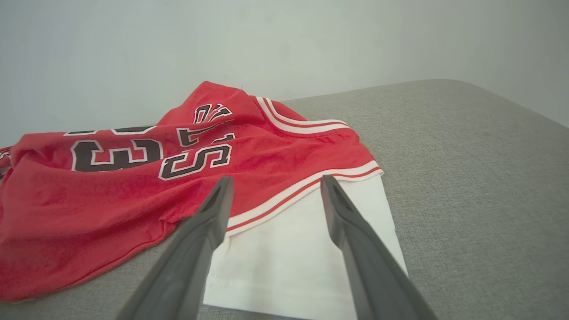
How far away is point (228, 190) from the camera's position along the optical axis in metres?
0.106

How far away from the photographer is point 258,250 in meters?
0.170

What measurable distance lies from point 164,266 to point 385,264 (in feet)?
0.221

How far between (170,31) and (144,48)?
85mm

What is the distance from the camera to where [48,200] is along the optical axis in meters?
0.183

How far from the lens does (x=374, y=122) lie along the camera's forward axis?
0.958 feet

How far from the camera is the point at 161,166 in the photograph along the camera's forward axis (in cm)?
20.9

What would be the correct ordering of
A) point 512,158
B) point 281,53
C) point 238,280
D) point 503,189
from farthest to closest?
point 281,53 > point 512,158 > point 503,189 > point 238,280

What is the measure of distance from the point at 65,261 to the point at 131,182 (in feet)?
0.271

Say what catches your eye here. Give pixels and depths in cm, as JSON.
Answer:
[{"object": "white sleeve", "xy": [306, 253], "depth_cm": 16.3}]

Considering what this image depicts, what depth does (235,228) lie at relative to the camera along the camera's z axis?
181 millimetres

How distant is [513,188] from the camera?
6.98 inches

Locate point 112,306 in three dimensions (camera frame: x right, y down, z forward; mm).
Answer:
(-131, 99, 158)

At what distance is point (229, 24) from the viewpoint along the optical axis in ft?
1.636

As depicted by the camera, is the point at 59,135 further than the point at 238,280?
Yes

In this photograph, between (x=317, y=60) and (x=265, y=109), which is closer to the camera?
(x=265, y=109)

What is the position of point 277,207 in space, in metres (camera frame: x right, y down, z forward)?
(-0.007, 0.027, 0.195)
